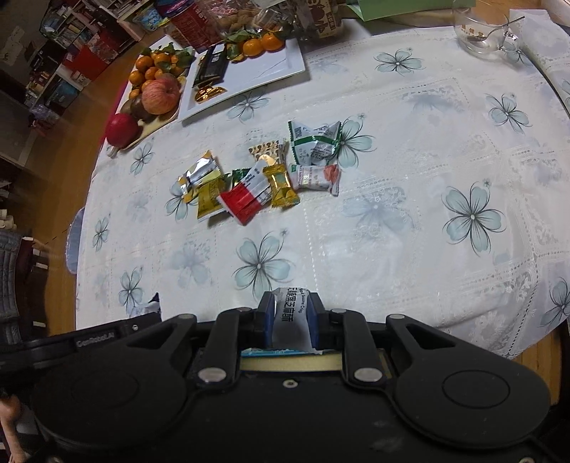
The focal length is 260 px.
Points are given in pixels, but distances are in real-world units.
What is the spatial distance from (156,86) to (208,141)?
7.44 inches

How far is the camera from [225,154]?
39.1 cm

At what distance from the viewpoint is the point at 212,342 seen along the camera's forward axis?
0.232 ft

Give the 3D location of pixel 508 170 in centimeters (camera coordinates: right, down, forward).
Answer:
(26.5, -7.7, 23.8)

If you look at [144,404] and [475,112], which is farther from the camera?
[475,112]

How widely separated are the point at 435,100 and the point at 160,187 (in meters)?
0.461

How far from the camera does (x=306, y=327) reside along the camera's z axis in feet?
0.469

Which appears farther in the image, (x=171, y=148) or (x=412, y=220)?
(x=171, y=148)

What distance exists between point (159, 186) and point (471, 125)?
0.500 metres

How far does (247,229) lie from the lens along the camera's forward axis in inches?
13.31

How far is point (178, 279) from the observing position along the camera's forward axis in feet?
1.171

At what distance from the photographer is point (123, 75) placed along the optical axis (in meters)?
1.544

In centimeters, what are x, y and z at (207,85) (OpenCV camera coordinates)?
(-16.9, -29.8, 45.4)

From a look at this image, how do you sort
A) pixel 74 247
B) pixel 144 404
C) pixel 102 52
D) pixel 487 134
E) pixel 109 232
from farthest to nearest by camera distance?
pixel 102 52
pixel 74 247
pixel 109 232
pixel 487 134
pixel 144 404

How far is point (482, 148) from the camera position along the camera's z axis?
25.7cm

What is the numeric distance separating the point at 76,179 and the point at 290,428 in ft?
6.524

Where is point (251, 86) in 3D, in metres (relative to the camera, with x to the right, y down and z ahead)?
(-0.067, -0.244, 0.388)

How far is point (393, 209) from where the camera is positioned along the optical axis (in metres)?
0.282

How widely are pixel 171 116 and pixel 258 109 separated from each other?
0.673ft

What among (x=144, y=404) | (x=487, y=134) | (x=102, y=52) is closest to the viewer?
(x=144, y=404)

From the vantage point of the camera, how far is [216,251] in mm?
346

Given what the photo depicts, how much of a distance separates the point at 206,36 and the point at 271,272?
0.561 metres

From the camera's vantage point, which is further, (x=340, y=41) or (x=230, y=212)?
(x=340, y=41)
